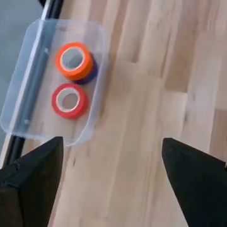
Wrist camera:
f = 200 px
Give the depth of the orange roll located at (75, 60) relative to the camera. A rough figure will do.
around 14 inches
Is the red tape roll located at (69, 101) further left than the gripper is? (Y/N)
Y
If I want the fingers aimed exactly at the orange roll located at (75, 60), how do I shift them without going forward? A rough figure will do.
left by 2 inches, up by 1 inch
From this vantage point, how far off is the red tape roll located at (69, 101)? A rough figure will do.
around 15 inches
